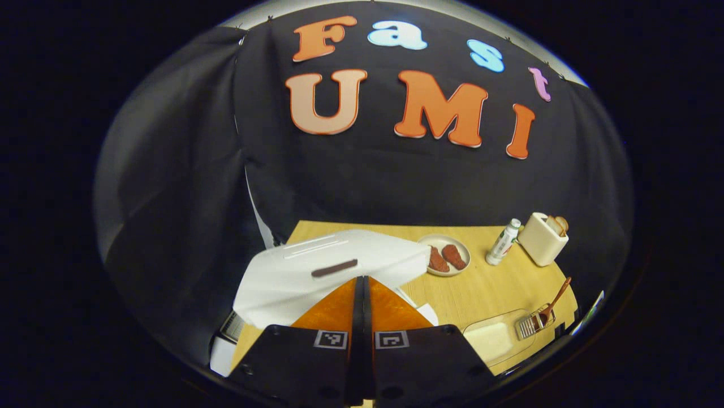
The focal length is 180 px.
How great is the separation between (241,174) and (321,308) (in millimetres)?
862

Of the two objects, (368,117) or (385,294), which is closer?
(385,294)

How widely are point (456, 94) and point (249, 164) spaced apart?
94.7cm

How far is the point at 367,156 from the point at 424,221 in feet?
1.41

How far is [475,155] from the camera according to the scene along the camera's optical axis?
23.91 inches

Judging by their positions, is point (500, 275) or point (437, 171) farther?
point (437, 171)

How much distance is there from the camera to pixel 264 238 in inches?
38.20

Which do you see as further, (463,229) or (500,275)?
(463,229)

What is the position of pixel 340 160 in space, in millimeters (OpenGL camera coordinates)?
(-87, 209, -696)

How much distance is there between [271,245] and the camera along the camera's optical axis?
103.6 centimetres

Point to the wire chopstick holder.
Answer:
[530,325]

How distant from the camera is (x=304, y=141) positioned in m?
0.66

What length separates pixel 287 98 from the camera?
0.56 m

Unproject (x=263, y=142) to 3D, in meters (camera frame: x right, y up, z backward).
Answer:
(-0.438, 0.324, -0.671)

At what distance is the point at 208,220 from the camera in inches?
20.71

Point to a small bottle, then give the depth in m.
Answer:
(503, 241), 0.444 m

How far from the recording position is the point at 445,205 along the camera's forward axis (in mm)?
757

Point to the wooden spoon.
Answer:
(557,297)

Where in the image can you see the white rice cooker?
(317,271)

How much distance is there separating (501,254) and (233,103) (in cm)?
126.5

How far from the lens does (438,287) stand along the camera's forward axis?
444 mm
